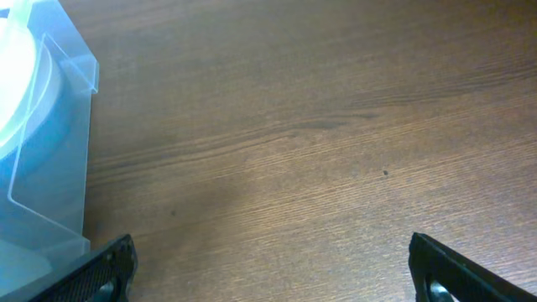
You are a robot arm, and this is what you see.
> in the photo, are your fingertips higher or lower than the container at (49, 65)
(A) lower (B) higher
A
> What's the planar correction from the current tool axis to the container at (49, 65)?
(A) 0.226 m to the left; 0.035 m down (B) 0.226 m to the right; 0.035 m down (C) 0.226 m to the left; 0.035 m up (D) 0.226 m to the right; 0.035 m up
C
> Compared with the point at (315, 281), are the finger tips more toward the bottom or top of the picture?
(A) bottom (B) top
B
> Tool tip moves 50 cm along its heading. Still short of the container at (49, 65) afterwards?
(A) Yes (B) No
B
